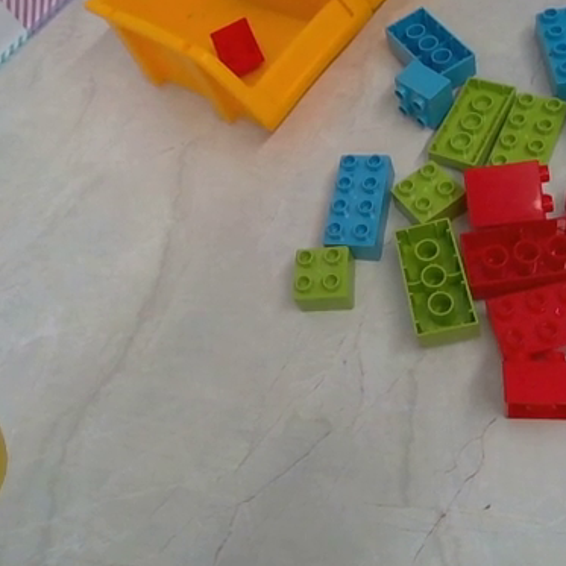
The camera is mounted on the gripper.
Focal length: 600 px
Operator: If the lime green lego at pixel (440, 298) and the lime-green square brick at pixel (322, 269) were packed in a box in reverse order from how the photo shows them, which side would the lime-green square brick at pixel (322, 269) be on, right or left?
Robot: right
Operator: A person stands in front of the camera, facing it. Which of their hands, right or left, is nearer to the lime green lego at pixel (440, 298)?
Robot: left
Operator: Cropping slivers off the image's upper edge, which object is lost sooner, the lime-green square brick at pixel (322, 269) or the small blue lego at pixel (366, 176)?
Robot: the small blue lego
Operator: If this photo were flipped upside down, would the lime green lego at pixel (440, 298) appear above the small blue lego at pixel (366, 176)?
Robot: yes
